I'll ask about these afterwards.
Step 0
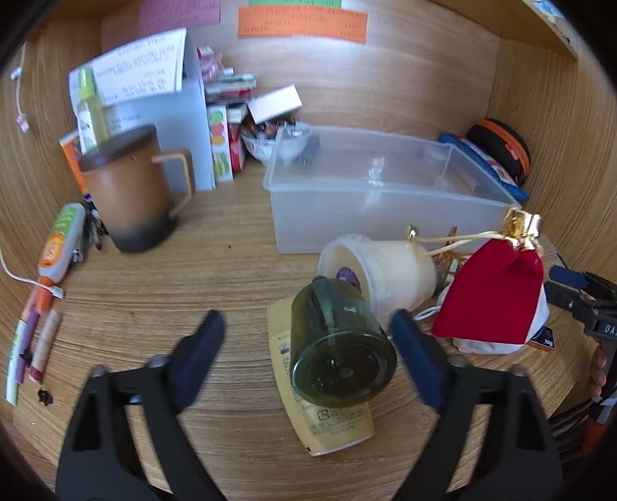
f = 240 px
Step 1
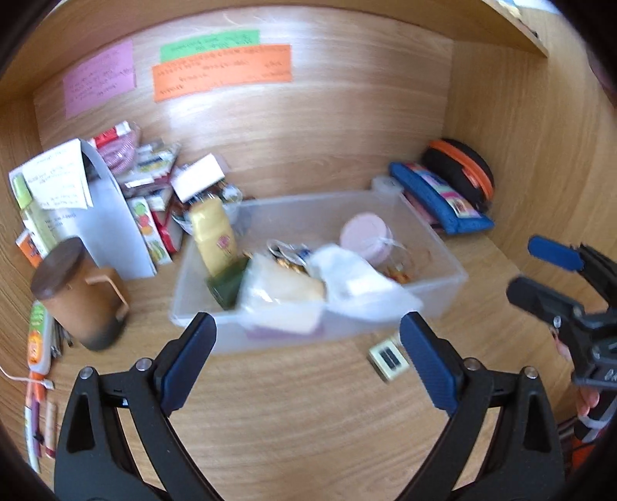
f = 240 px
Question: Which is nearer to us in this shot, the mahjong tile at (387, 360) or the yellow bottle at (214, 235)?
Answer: The mahjong tile is in front.

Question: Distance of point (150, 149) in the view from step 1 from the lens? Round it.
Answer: Estimated at 25 centimeters.

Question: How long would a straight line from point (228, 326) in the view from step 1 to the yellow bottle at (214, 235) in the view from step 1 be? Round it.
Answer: 10 centimeters or so.

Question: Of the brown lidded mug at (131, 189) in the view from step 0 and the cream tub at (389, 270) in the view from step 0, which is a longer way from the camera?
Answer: That would be the brown lidded mug.

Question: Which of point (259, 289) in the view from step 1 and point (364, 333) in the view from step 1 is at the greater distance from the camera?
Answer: Point (364, 333) in the view from step 1 is deeper.

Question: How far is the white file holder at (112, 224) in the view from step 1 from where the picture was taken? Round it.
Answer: The white file holder at (112, 224) in the view from step 1 sits about 22 centimeters away.

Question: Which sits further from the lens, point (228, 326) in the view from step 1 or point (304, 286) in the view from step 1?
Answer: Farther: point (304, 286) in the view from step 1

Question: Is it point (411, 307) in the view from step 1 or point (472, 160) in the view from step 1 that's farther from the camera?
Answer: Point (472, 160) in the view from step 1 is more distant.

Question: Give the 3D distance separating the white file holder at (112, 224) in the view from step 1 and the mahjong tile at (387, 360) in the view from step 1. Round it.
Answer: My estimate is 35 centimeters.

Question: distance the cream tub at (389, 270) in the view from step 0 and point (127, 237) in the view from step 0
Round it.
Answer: 24 centimeters or so.

